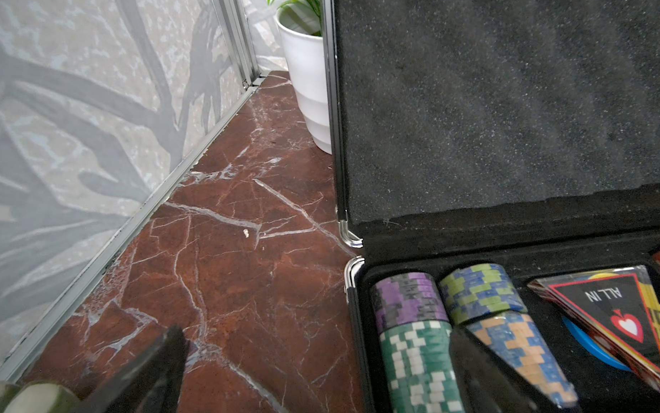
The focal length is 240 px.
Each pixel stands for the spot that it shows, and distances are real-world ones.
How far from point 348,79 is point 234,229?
0.506 feet

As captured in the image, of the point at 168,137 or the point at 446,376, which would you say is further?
the point at 168,137

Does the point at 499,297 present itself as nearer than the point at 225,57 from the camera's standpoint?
Yes

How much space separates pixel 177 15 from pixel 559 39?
15.53 inches

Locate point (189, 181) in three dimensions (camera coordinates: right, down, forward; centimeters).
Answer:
(-14.8, -2.5, 25.5)

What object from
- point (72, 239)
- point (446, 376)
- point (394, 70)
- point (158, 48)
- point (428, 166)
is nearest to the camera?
point (446, 376)

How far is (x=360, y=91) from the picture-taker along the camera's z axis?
0.131 m

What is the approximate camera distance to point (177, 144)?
339mm

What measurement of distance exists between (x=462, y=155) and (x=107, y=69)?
1.116 feet

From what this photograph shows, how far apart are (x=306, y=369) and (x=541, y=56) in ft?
0.714

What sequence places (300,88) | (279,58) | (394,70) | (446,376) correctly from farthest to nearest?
(279,58) → (300,88) → (394,70) → (446,376)

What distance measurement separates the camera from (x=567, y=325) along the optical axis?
0.495 ft

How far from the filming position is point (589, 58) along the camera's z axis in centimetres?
13.5

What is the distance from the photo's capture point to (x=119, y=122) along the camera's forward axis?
26.3 cm

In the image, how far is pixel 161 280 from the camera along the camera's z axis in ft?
0.627

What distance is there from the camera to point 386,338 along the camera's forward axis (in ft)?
0.411

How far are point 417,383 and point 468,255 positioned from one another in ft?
0.244

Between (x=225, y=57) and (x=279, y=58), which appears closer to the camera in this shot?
(x=225, y=57)

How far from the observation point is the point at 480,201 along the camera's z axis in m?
0.163

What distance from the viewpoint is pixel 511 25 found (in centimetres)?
12.5

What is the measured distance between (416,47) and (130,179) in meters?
0.327

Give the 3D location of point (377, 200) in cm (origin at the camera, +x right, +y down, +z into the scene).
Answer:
(3.1, -0.4, 15.7)

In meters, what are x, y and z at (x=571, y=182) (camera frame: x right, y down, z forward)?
(0.164, -0.015, 0.163)
